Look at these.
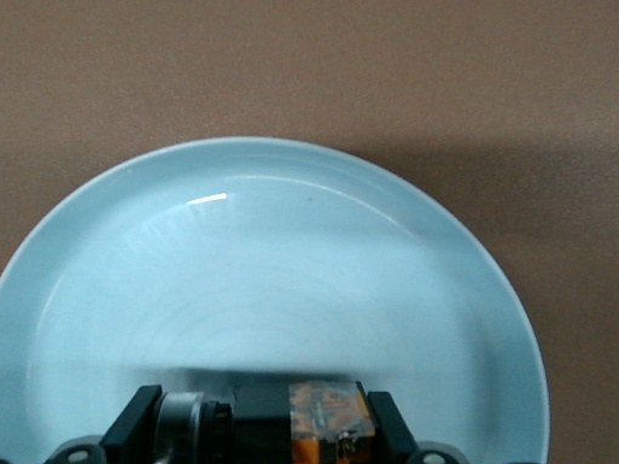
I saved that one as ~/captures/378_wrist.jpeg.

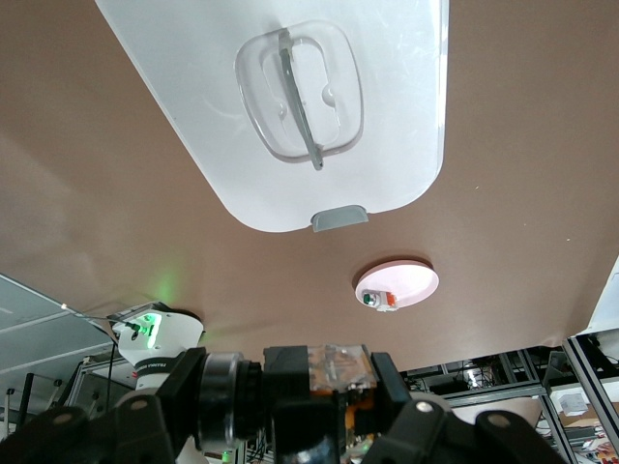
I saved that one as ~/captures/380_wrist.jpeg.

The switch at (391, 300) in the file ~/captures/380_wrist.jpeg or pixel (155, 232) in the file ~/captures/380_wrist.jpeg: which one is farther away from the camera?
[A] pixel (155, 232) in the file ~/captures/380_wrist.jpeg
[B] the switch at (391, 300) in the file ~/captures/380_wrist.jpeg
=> B
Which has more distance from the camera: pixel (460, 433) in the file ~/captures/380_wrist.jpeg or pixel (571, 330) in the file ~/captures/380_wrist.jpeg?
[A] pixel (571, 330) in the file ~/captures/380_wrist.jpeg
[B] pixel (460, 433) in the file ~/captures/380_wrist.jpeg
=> A
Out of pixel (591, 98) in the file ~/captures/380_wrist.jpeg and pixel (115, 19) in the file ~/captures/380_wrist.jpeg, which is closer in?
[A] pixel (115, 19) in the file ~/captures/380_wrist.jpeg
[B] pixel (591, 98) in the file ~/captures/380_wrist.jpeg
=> A
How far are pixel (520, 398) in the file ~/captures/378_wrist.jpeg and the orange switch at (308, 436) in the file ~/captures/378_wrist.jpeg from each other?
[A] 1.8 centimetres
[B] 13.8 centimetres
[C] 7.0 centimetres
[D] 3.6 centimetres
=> C
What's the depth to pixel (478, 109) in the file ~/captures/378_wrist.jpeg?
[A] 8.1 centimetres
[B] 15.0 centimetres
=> B
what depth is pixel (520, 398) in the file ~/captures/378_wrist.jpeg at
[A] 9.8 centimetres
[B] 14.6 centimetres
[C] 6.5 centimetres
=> B
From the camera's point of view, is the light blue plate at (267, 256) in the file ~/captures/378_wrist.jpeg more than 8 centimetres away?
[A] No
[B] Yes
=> B
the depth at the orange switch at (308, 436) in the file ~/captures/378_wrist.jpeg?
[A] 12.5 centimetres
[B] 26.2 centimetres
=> A
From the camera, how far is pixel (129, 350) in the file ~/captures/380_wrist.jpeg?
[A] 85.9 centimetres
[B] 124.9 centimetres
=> A
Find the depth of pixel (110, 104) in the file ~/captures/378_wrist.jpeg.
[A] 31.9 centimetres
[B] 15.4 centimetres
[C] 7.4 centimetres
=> B
